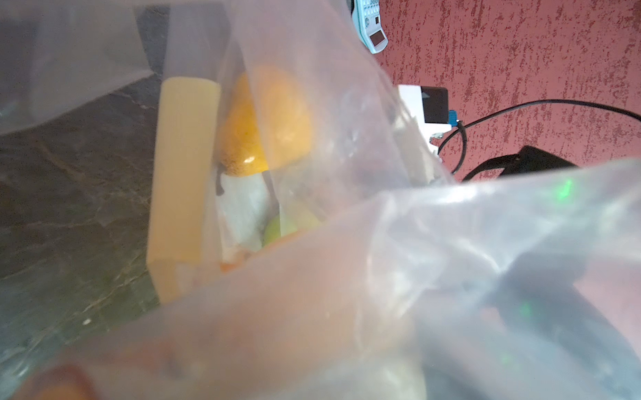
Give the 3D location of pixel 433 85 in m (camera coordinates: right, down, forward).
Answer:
(0.251, -0.239, 0.520)

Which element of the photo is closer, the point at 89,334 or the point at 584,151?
the point at 89,334

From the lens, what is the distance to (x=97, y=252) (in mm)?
122

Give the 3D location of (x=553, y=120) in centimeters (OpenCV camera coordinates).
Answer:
(44.3, -14.1, 44.8)

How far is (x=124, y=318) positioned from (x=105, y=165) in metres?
0.087

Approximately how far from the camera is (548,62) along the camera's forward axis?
0.443 m

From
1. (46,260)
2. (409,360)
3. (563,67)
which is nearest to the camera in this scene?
(409,360)

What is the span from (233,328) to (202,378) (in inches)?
0.55

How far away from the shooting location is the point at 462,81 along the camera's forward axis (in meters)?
0.499

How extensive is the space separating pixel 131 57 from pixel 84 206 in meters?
0.077

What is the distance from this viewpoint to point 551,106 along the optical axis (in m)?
0.448

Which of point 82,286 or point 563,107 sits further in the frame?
point 563,107

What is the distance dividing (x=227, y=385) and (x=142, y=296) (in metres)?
0.116

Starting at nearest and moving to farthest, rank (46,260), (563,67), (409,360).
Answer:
1. (409,360)
2. (46,260)
3. (563,67)

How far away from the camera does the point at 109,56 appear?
115mm

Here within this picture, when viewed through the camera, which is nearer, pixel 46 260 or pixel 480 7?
pixel 46 260

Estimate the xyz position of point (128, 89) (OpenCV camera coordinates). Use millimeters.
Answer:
(-104, -56, 124)

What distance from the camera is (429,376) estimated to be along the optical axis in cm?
9.8

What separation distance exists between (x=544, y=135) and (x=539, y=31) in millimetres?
181

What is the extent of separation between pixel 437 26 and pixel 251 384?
65.6 centimetres

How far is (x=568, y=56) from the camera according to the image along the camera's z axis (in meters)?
0.432

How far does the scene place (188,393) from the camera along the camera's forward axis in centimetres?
6.4

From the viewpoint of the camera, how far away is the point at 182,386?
0.060 metres
